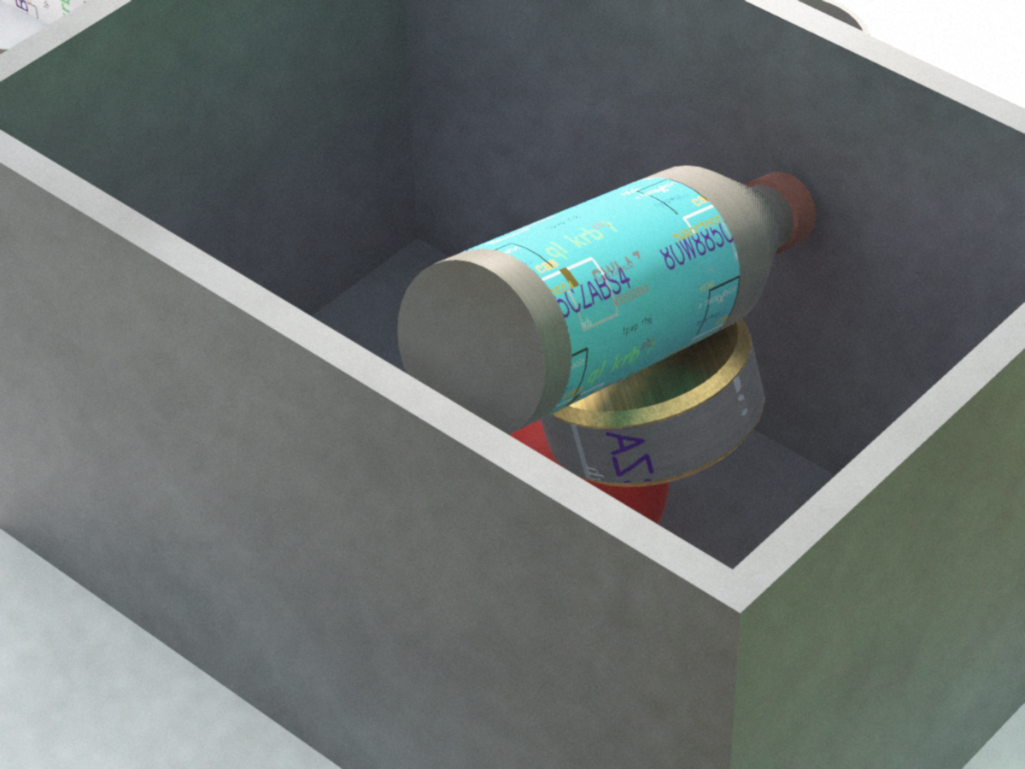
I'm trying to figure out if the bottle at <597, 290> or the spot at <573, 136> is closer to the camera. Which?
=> The closer one is the bottle at <597, 290>.
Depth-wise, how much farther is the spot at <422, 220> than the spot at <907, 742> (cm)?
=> My estimate is 27.8 cm.
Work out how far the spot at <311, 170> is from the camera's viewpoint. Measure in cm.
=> 121.4 cm or so.
